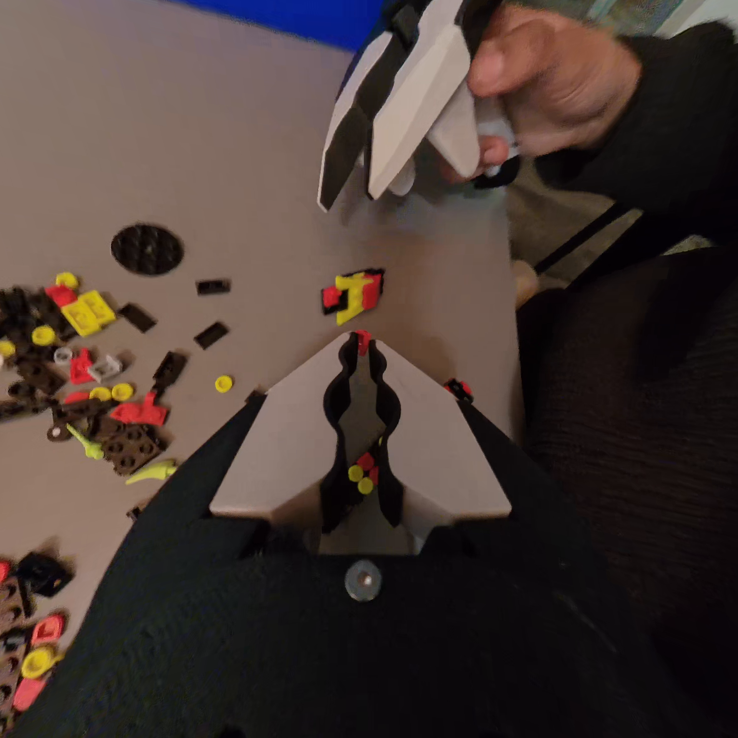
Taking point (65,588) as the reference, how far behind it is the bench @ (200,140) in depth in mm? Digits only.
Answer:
82
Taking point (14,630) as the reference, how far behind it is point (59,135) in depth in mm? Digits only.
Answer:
63
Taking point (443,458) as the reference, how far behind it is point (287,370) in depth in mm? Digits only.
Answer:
99
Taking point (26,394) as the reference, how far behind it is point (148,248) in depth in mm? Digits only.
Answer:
36
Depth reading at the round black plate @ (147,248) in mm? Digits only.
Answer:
168
